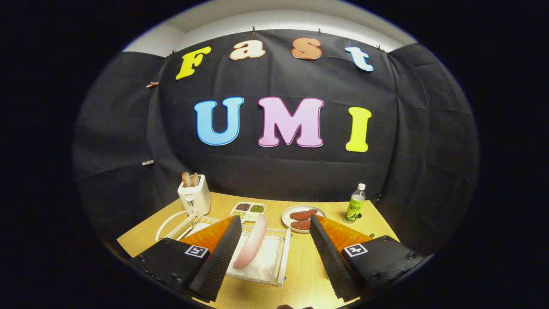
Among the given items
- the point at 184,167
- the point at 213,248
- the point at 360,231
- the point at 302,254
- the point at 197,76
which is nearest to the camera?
the point at 213,248

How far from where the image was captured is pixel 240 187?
827 mm

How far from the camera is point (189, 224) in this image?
0.46 meters

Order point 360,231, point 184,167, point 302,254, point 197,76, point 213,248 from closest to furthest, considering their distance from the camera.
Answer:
point 213,248 → point 302,254 → point 360,231 → point 197,76 → point 184,167

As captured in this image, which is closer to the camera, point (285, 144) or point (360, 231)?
point (360, 231)

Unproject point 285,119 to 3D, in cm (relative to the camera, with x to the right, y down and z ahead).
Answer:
(3.9, -25.1, 72.1)

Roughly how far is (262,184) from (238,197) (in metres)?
0.17

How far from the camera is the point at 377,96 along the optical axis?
0.66 m

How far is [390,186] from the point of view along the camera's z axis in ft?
2.52

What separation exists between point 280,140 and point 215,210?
54.4 centimetres

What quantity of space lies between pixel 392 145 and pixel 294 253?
3.150 ft

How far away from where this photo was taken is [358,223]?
19.41 inches

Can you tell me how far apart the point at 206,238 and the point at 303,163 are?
0.72 meters

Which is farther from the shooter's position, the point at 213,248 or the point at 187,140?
the point at 187,140

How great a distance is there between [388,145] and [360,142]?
0.25 m

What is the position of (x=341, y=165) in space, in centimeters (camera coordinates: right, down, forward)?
(38.1, 3.6, 77.8)

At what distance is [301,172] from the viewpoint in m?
0.79

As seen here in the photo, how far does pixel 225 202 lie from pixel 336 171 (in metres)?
0.67

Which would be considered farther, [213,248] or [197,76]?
[197,76]

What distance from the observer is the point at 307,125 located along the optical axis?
728mm

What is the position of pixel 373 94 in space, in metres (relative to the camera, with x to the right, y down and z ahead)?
(0.626, -0.490, 0.656)

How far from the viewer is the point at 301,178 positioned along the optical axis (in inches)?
31.57

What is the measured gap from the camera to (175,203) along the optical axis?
2.070 ft
